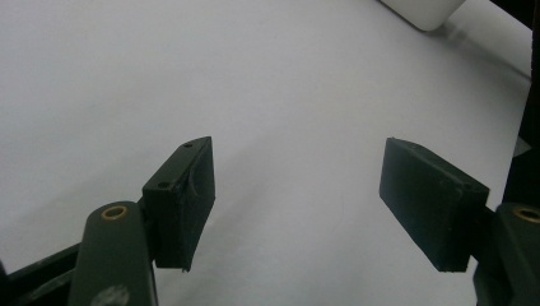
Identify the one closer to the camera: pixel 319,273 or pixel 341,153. pixel 319,273
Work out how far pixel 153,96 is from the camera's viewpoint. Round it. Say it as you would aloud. seventeen centimetres
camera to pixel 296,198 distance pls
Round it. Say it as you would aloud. seventeen centimetres
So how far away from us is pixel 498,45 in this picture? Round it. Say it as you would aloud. thirty-seven centimetres
